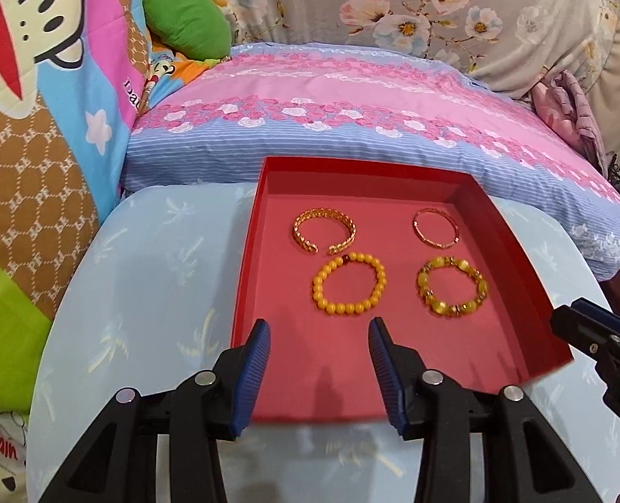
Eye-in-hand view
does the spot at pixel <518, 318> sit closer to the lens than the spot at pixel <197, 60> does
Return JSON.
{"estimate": true}
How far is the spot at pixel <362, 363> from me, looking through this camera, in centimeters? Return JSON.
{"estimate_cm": 18.7}
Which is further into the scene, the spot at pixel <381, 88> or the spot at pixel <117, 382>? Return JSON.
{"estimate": "spot at pixel <381, 88>"}
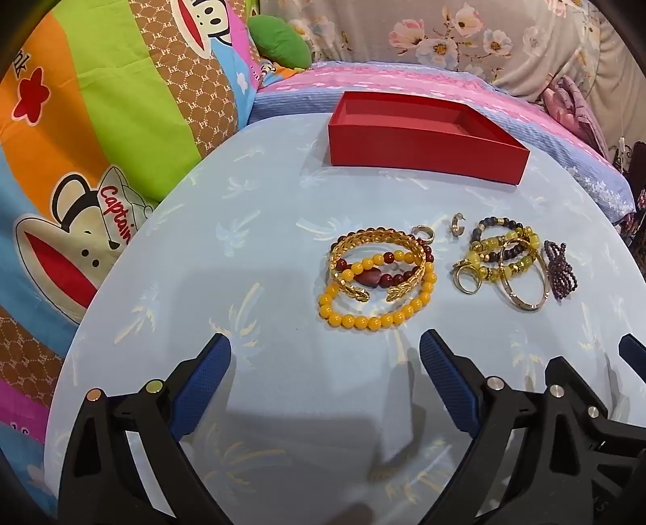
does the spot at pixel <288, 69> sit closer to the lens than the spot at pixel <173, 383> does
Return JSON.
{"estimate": false}
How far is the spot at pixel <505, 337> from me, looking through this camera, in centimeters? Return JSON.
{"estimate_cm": 12.0}
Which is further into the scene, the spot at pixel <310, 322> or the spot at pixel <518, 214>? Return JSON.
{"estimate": "spot at pixel <518, 214>"}
